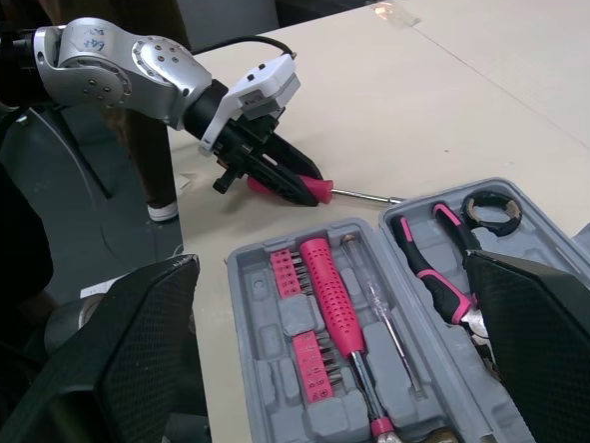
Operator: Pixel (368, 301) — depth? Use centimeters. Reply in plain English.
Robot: Pixel (368, 301) has a depth from the camera of 28.2 centimetres.
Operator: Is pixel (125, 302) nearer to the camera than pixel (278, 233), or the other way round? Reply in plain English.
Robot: Of pixel (278, 233) and pixel (125, 302), the shallower in depth is pixel (125, 302).
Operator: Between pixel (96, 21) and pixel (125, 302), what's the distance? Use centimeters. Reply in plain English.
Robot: The real-world distance between pixel (96, 21) and pixel (125, 302) is approximately 33.7 centimetres.
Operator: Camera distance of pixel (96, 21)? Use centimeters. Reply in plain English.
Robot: The distance between the camera and pixel (96, 21) comes out to 32.2 centimetres.
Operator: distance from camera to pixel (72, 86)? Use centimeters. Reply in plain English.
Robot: The camera sees pixel (72, 86) at a depth of 31.6 centimetres.
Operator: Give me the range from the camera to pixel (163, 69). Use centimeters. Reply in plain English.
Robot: Relative to the camera, pixel (163, 69) sits at a depth of 33.2 centimetres.
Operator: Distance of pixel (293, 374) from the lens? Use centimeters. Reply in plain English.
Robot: In this image, the depth of pixel (293, 374) is roughly 24.8 centimetres.
